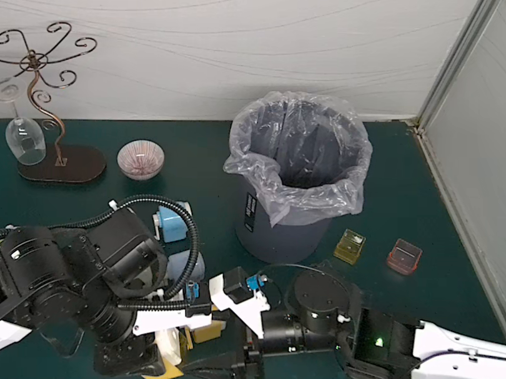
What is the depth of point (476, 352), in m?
0.49
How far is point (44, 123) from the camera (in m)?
1.03
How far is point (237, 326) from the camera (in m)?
0.60
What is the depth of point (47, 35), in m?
0.95
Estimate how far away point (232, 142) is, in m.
0.81
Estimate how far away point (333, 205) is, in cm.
73.2
